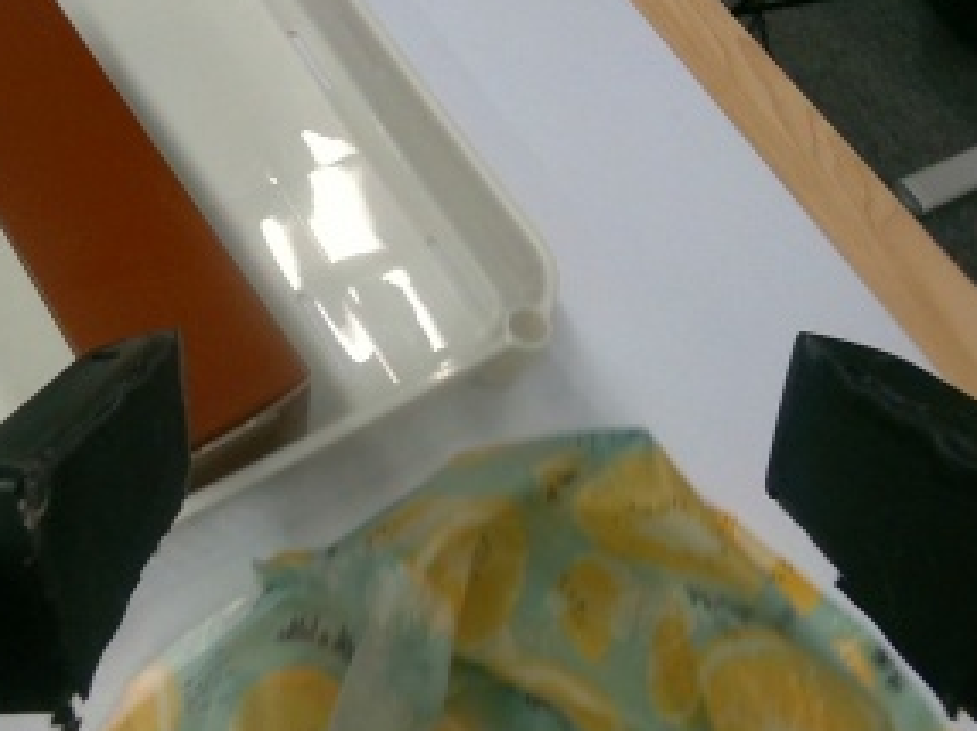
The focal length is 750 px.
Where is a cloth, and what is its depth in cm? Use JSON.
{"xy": [548, 606], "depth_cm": 20.9}
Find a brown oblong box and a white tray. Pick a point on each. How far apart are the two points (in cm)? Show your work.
Brown oblong box: at (131, 268), depth ≈ 19.7 cm
White tray: at (387, 251), depth ≈ 28.0 cm
Gap across the image ≈ 6.8 cm
Depth gap = 28.0 − 19.7 = 8.3 cm
Total distance = √(gap across the image² + depth gap²) = √(6.8² + 8.3²) = 10.7 cm
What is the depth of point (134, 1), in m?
0.310
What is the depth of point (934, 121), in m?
1.297
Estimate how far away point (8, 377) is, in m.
0.237
